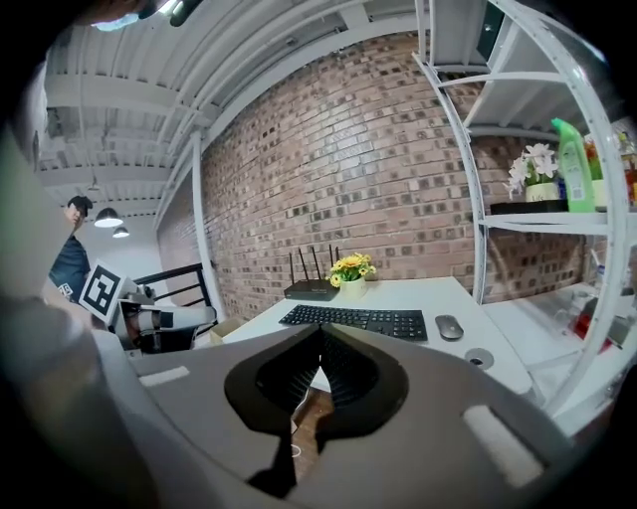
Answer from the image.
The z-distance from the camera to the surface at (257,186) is 1.04 m.
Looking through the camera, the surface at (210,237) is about 1.53 m away.
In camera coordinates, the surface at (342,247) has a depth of 0.81 m.
